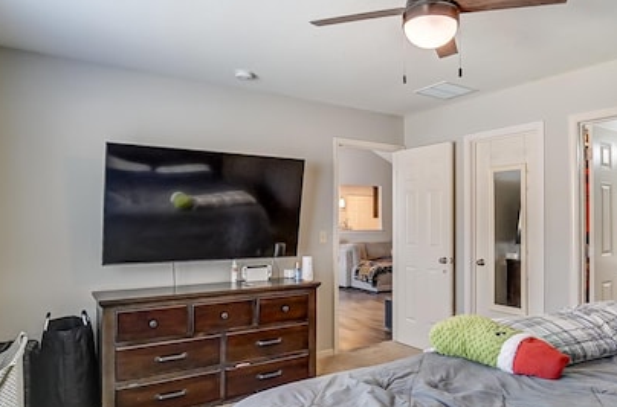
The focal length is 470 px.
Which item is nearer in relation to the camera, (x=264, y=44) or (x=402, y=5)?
(x=402, y=5)

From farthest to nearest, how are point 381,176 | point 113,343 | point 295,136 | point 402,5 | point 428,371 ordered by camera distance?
point 381,176
point 295,136
point 113,343
point 402,5
point 428,371

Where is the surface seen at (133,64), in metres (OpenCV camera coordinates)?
(-1.25, -1.00, 3.70)

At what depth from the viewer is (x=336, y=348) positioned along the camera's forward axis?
4.53 metres

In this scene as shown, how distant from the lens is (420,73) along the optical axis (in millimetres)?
3643

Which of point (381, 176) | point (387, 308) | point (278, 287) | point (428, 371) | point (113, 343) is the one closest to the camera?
point (428, 371)

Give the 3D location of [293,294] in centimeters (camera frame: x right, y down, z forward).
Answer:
(-10, 73, 369)

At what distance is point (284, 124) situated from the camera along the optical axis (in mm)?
4433

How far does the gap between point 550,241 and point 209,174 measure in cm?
279

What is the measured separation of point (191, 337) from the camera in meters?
3.28

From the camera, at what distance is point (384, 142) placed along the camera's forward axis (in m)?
5.00

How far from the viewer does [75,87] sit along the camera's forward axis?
3646 mm

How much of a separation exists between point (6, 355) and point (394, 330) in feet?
11.2

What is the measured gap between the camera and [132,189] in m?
3.45

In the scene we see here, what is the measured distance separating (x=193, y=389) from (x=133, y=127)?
2.00 metres

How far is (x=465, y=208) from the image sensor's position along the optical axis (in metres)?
4.35

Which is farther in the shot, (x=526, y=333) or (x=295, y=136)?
(x=295, y=136)

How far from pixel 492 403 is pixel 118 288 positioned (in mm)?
3031

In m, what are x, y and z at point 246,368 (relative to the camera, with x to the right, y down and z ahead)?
(-0.44, 1.22, 3.46)

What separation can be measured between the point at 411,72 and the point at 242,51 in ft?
4.16

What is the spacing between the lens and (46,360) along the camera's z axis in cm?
303

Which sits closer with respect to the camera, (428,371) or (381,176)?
(428,371)

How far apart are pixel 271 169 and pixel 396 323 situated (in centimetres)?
225
